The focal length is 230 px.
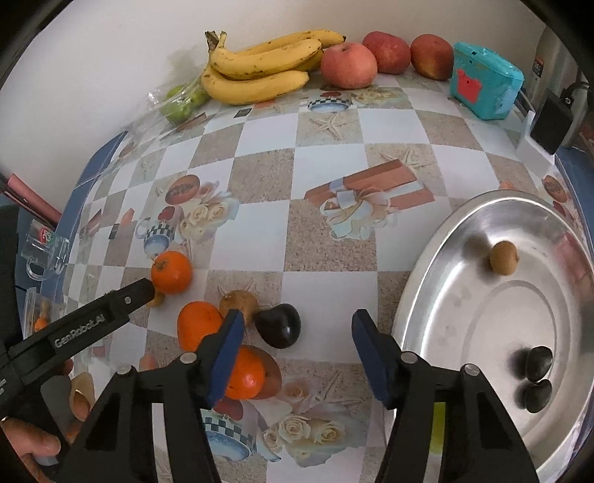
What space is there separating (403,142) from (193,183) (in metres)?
0.222

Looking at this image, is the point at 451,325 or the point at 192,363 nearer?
the point at 192,363

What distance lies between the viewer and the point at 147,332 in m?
0.175

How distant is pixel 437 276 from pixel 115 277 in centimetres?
32.3

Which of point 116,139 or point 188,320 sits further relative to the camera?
point 116,139

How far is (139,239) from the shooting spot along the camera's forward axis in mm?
222

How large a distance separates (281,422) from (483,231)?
0.642 ft

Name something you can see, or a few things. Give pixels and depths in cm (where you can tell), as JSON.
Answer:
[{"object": "teal box", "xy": [482, 86]}, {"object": "dark fruit", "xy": [278, 325], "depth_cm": 13.1}, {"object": "brown fruit", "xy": [239, 301], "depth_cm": 14.2}, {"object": "silver tray", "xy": [438, 268], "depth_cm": 11.8}]

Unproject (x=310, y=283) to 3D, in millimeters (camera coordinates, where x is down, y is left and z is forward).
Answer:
(19, -10, 157)

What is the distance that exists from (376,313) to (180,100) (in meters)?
0.382

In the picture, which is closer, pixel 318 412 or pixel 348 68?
pixel 318 412

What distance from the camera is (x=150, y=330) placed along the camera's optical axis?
0.575ft

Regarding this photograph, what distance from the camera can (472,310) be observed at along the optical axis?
0.119 m

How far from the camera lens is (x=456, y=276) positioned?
128mm

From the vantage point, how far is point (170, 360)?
0.524ft

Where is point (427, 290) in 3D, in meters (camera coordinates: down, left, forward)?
(0.021, -0.076, 0.116)

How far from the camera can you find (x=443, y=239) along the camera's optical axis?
0.112 m

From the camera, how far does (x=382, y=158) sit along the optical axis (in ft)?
0.583
